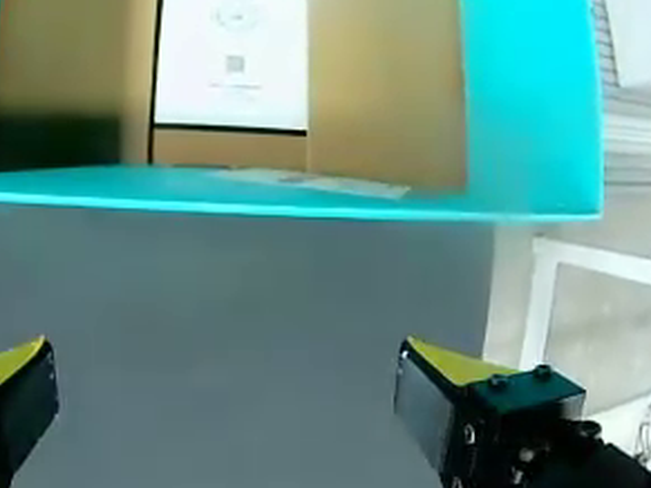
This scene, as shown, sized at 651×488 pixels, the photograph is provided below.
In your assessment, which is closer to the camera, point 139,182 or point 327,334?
point 139,182

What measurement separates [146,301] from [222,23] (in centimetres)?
21.9

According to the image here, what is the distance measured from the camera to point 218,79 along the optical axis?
32.5 centimetres

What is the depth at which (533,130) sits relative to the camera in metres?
0.287

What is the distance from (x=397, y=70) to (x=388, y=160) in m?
0.071

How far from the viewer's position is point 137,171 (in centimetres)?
28.8

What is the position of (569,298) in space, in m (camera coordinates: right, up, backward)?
(0.317, -0.078, -0.550)

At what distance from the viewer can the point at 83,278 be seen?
1.070ft

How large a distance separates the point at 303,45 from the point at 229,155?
0.332 feet

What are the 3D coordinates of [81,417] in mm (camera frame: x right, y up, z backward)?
(-195, -153, -341)

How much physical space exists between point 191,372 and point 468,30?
0.355 m

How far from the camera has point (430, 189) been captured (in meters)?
0.369

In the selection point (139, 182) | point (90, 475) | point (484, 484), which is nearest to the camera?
point (484, 484)

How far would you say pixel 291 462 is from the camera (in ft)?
1.263

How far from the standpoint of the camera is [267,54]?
0.330m

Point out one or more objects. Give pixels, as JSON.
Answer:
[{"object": "teal box", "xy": [229, 191]}]

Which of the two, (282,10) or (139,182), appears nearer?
(139,182)

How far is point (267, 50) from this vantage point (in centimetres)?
33.0
